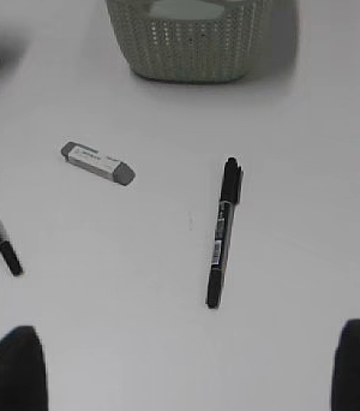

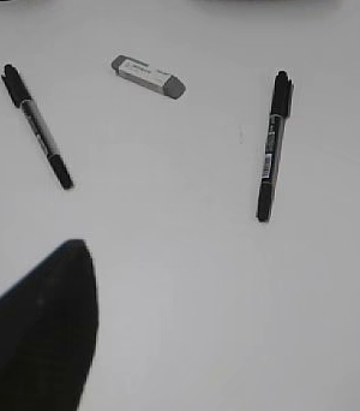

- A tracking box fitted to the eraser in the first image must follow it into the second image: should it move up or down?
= up
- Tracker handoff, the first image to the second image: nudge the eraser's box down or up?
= up
